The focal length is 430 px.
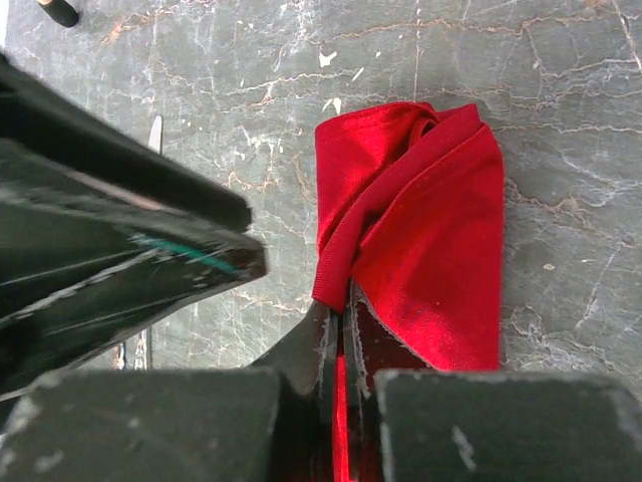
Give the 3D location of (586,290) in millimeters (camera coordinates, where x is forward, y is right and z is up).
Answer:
(144, 92, -17)

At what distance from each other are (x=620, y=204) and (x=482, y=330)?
0.212 feet

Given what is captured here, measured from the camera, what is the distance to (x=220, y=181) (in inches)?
10.73

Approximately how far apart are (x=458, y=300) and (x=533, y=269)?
0.097 ft

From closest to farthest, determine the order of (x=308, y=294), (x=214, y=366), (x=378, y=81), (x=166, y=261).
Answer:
(x=166, y=261) < (x=378, y=81) < (x=308, y=294) < (x=214, y=366)

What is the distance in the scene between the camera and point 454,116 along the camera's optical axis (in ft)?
0.516

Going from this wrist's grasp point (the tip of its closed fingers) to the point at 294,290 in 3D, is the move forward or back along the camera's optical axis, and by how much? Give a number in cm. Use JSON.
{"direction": "forward", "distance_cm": 8.4}

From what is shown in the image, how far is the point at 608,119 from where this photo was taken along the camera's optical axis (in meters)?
0.139

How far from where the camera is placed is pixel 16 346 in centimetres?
11.8

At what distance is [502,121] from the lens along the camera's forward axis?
0.162 m

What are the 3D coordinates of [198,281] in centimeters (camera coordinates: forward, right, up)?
(13.6, -3.7, -1.3)

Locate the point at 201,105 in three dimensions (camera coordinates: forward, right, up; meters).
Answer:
(0.285, -0.077, 0.087)

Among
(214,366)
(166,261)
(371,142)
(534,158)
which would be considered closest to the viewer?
(166,261)

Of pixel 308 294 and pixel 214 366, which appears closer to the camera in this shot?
pixel 308 294

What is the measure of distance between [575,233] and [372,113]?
0.089 meters

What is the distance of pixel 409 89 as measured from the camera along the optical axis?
18.7cm

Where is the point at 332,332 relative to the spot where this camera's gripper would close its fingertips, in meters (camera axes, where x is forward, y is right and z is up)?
(-0.050, -0.005, -0.004)

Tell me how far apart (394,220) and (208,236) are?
0.066m

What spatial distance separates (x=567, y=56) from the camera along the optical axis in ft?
0.483

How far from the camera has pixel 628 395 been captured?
0.106 feet

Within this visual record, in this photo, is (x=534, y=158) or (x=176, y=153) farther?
(x=176, y=153)

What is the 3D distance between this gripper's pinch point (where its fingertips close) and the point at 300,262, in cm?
8.3

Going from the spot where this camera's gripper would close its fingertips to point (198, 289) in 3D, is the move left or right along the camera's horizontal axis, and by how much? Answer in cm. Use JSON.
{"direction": "left", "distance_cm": 4.6}

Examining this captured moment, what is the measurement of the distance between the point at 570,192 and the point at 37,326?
17.1 cm

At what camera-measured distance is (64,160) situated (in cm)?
12.6

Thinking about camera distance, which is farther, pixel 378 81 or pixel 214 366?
pixel 214 366

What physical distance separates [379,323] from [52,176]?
0.082 m
